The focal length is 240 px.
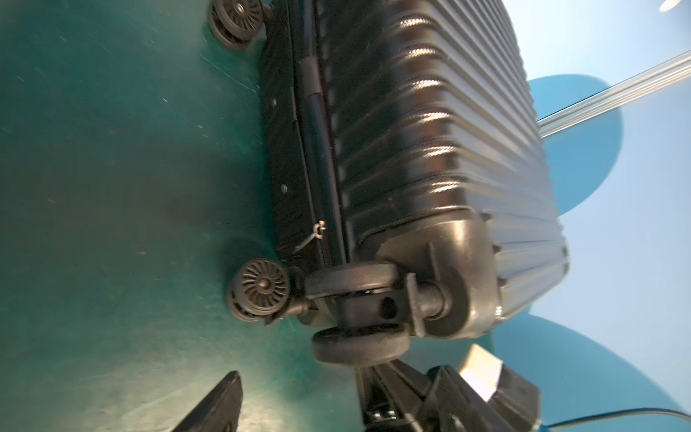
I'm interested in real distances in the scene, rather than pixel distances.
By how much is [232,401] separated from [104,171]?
0.712 ft

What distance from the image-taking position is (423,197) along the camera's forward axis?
0.135m

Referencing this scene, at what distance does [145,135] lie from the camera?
8.69 inches

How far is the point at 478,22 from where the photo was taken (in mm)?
203

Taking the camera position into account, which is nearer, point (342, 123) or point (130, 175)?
point (342, 123)

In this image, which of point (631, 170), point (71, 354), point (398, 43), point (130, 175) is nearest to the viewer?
point (398, 43)

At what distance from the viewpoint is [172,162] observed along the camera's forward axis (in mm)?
229

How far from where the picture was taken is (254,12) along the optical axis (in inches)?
10.66

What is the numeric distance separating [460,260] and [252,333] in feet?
0.710

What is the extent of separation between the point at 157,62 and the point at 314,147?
20.0 cm

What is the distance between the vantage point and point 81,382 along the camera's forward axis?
0.170m

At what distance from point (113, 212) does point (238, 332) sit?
14.5 centimetres

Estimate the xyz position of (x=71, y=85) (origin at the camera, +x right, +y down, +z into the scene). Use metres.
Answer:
(-0.221, -0.099, 0.195)

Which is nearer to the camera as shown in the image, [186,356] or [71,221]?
[71,221]

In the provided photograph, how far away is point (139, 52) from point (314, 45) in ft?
0.593

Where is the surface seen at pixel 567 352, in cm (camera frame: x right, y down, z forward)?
(48.6, 27.9, 53.6)

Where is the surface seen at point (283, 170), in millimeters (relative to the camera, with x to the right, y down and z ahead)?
(-57, -40, 226)

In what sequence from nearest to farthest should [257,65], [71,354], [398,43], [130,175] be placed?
[398,43] < [71,354] < [130,175] < [257,65]

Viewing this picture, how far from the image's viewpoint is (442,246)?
13.5 cm

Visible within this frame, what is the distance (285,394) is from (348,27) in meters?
0.319

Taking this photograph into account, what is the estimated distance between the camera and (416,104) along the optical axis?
139 mm

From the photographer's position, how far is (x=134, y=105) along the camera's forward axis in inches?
8.64

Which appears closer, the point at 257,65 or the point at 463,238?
the point at 463,238
